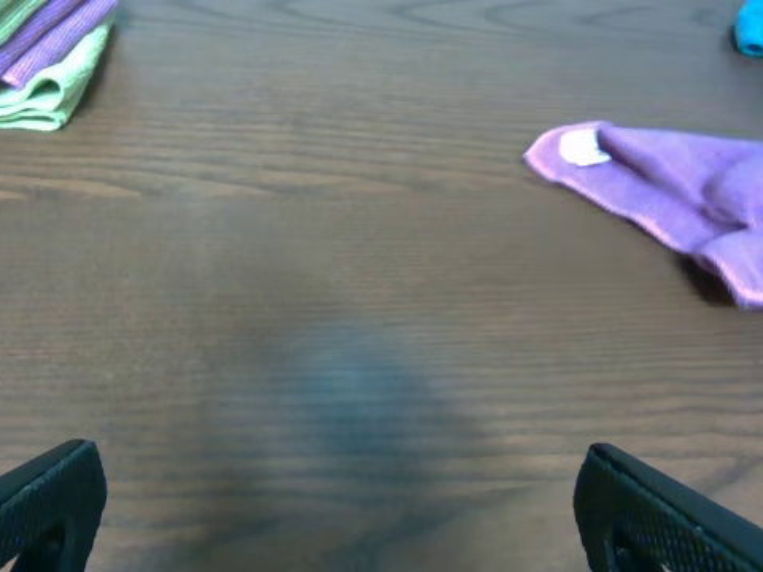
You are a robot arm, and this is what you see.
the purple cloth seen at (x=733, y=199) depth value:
12.3 inches
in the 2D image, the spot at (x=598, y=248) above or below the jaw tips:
above
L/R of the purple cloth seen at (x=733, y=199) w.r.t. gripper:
right
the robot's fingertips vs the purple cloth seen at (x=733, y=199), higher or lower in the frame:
lower
